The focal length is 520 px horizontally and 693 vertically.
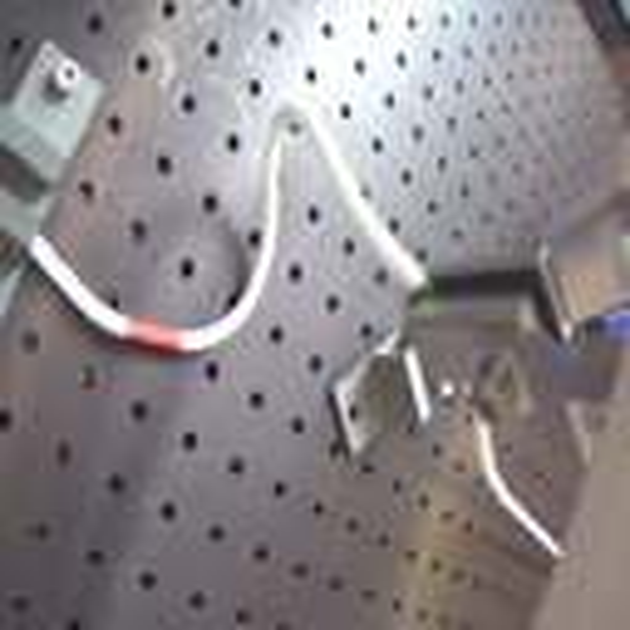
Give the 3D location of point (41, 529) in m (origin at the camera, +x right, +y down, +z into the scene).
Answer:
(-0.116, 0.066, 0.189)

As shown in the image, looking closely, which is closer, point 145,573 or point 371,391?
point 145,573

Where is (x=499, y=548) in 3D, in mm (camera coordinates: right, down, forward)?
(131, 126, 347)

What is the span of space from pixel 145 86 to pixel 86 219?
0.050 meters

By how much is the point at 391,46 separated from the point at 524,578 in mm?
311

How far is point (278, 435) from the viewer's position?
0.792ft

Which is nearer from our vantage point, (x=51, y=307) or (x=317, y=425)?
(x=51, y=307)

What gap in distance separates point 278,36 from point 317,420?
146 mm

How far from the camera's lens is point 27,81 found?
156 mm

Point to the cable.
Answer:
(342, 174)

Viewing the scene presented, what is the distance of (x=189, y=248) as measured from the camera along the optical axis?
0.216 meters

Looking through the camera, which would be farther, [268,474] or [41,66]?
[268,474]

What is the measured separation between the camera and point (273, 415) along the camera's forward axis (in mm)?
240

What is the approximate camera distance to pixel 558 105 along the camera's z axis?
0.409 m

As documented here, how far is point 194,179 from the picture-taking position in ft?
0.714

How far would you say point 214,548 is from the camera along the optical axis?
0.724ft

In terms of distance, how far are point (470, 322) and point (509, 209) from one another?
271 millimetres

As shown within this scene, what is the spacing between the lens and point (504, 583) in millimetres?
352
